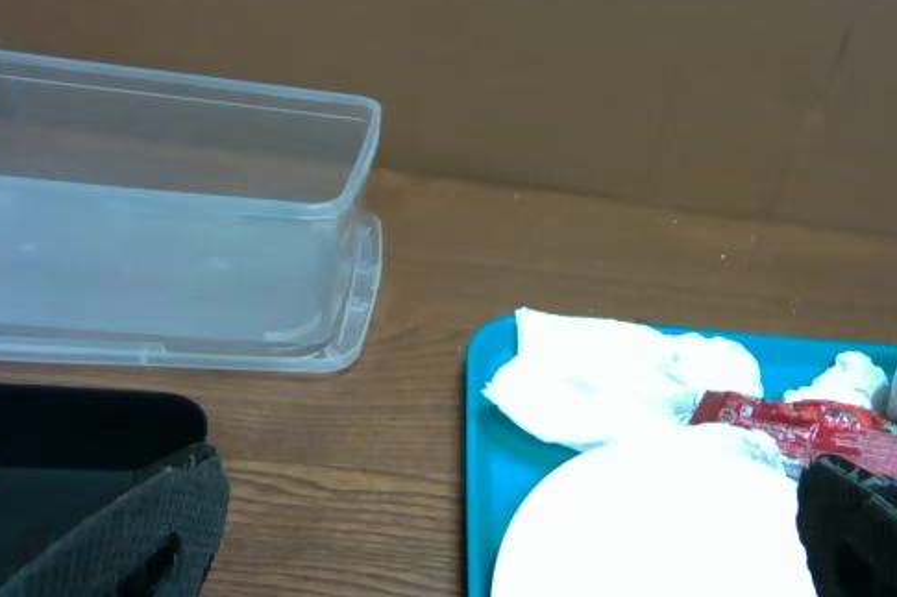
Operator: How much farther forward along the approach axis is the teal rectangular serving tray @ (511, 459) than the fingertips?
Robot: roughly 16cm
